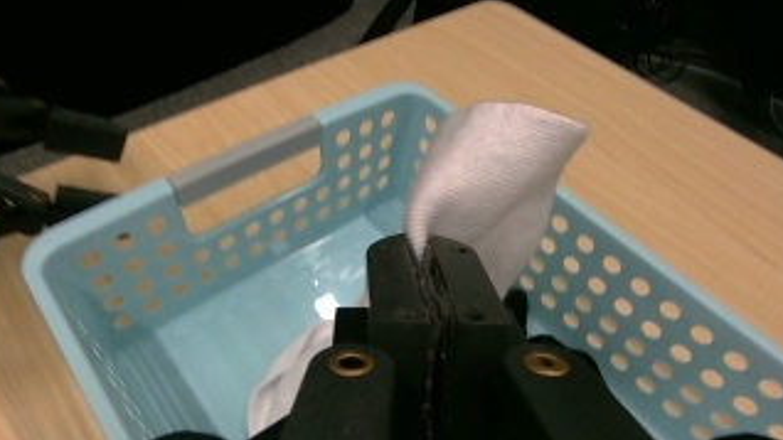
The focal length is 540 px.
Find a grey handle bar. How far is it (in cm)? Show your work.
Location: (244, 161)
Opposite edges: (176, 192), (318, 125)
Size in pixels = sqrt((318 - 176)**2 + (192 - 125)**2) = 157 px
True size ~ 7.7 cm
Distance from the camera = focal length * true size / size in pixels = 540 * 7.7 / 157 = 26.5 cm
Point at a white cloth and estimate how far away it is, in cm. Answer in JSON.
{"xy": [493, 173], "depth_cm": 12.6}
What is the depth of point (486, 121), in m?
0.127
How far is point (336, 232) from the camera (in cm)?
32.7
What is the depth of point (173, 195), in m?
0.234
